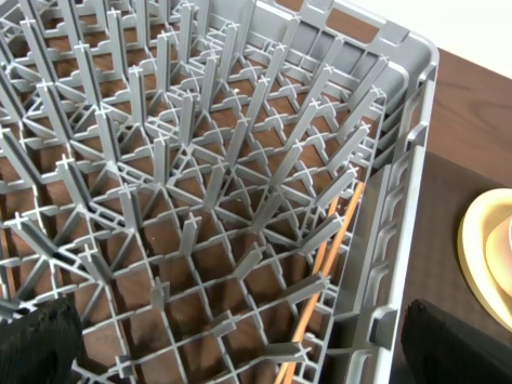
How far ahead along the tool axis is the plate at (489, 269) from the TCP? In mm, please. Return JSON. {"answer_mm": 236}
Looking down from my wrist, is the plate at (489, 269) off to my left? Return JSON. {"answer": false}
